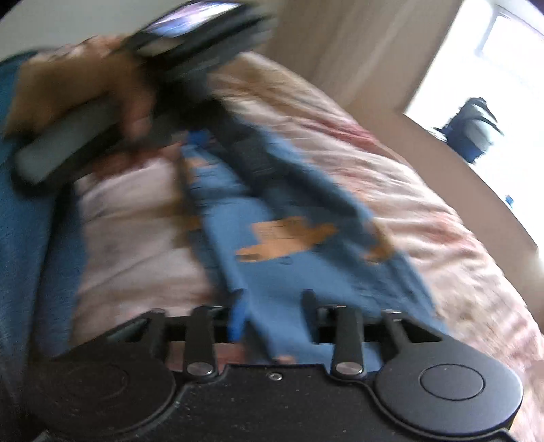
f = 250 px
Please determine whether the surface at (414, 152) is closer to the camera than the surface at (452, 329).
no
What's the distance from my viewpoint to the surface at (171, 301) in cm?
16.8 cm
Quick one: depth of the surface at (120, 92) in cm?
11.7 cm
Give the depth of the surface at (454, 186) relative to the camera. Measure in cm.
121.2 cm
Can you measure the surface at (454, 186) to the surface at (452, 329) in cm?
138.1 cm
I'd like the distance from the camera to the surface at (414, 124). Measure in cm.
131.2 cm
